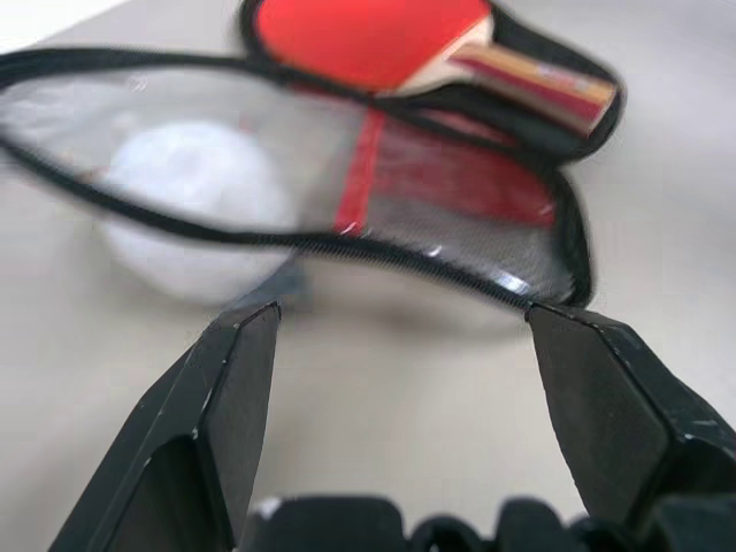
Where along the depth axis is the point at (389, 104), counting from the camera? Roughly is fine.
The point at (389, 104) sits about 27 centimeters away.
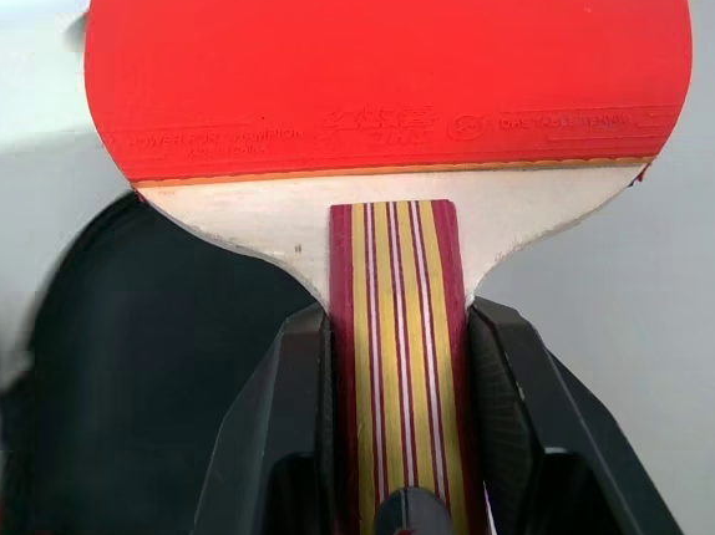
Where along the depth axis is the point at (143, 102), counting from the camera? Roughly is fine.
The point at (143, 102) sits about 11 centimeters away.
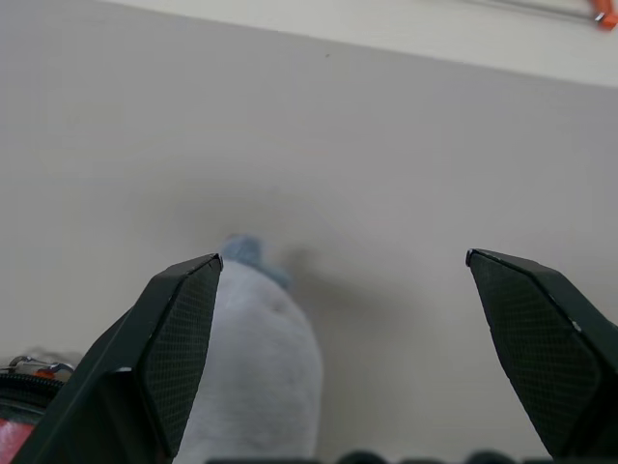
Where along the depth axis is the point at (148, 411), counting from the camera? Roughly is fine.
The point at (148, 411) sits about 6 centimeters away.
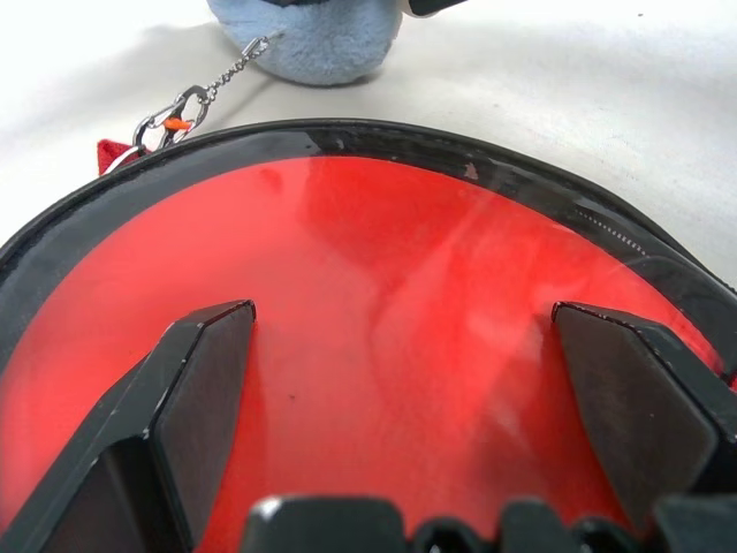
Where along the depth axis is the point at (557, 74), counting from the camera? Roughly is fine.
The point at (557, 74) sits about 22 centimeters away.
